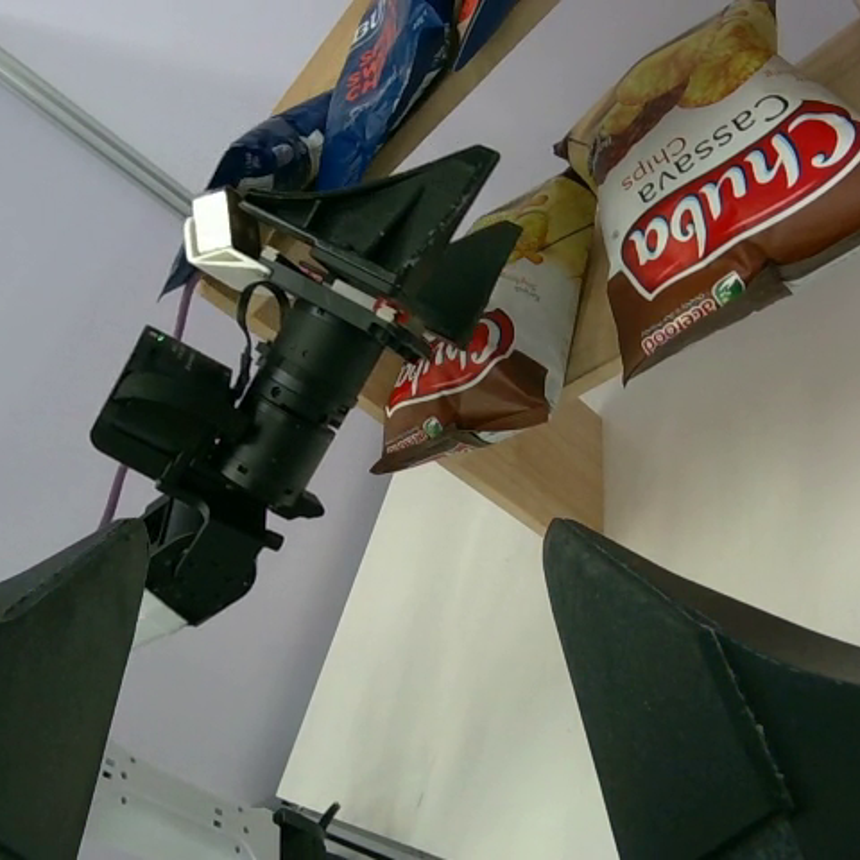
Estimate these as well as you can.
The camera depth at the bag at (735, 174) is 375 mm.
The left-right offset of the bag at (735, 174) with respect to the end effector is 211 mm to the right.
